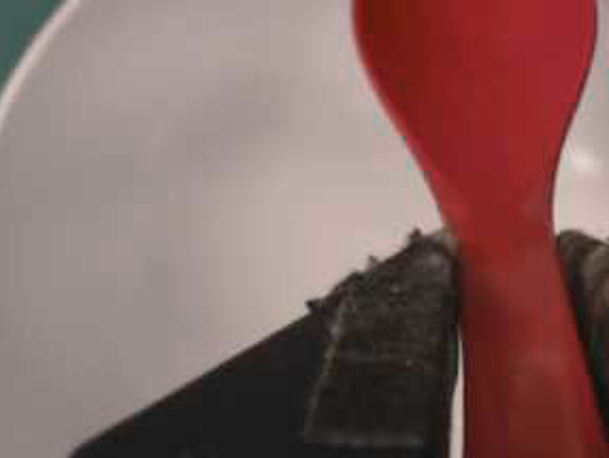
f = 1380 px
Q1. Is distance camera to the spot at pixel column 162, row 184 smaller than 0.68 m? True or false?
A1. True.

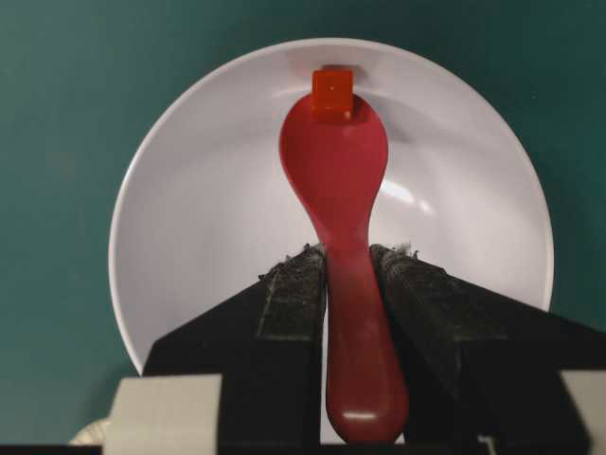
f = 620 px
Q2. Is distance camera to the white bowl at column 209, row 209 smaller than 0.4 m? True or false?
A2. True.

